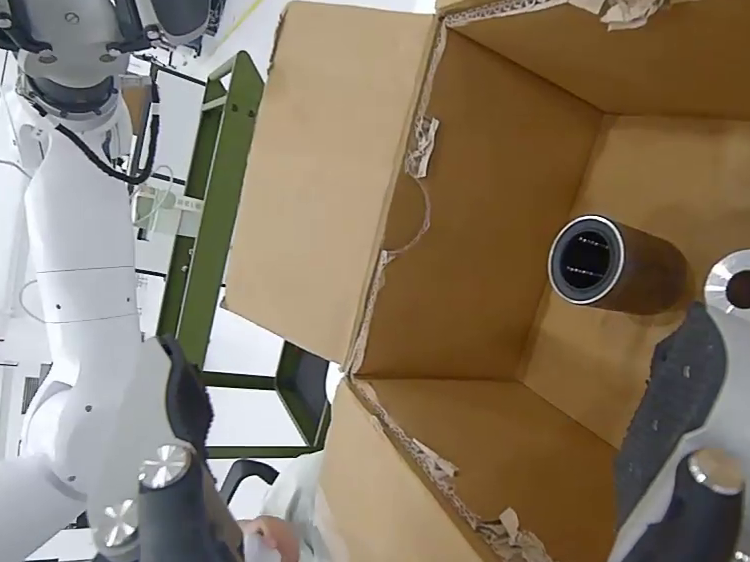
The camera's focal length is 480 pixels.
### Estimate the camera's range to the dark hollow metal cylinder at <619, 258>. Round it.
25 cm

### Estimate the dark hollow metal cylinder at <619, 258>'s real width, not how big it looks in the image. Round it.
5 cm

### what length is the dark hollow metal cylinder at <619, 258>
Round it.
8 cm

